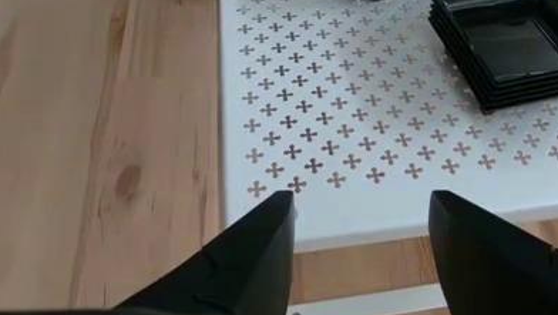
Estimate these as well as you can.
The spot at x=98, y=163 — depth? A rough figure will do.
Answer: 36 centimetres
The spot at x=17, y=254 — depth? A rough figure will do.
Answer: 33 centimetres
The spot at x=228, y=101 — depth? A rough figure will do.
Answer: 21 centimetres
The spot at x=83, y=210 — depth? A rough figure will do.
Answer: 34 centimetres
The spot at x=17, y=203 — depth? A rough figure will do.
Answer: 35 centimetres
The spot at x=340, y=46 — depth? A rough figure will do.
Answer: 23 centimetres
